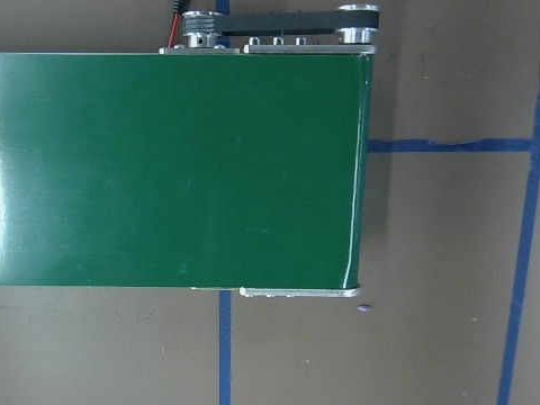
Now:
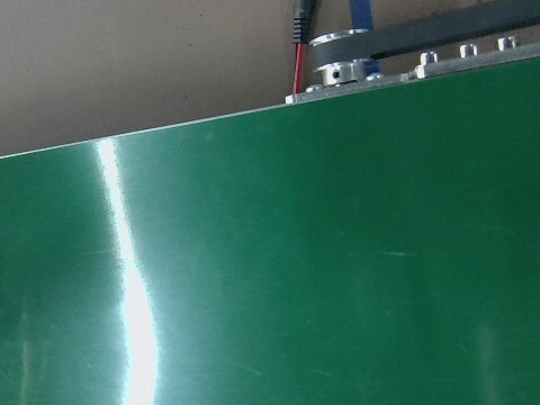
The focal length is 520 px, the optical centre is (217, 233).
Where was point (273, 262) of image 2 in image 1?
[136, 163]
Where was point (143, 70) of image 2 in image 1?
[54, 7]
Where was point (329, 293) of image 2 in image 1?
[171, 188]
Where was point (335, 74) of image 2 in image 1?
[199, 41]
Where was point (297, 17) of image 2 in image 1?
out of view
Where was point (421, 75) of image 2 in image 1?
[246, 51]
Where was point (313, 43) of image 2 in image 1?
[184, 15]
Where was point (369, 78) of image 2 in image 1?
[216, 47]
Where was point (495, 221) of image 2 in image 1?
[278, 153]
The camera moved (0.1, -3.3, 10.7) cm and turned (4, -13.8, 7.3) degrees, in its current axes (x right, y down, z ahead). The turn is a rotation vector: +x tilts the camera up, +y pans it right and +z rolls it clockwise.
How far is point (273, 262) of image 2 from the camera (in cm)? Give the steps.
Match in image 1: (136, 163)
Lens distortion: small
Without the rotation = (136, 163) rotated by (-4, 13.8, -7.3) degrees = (256, 203)
Disparity in y = 203 - 262 = -59 px
Pixels from centre = 203 - 233 = -30 px
Depth = (focal length * move down - pixels from centre * move ahead) / disparity = (520 * (-3.3) - (-30) * 10.7) / (-59) = (-1716 - (-321)) / (-59) = -1395 / (-59) = 23.6 cm
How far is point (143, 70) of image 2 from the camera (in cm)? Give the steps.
Match in image 1: (54, 7)
Lens distortion: small
Without the rotation = (54, 7) rotated by (-4, 13.8, -7.3) degrees = (164, 72)
Disparity in x = 164 - 143 = 21 px
Pixels from centre = 164 - 217 = -53 px
Depth = (focal length * move right - pixels from centre * move ahead) / disparity = (520 * 0.1 - (-53) * 10.7) / 21 = (52 - (-567.1)) / 21 = 619.1 / 21 = 29.5 cm
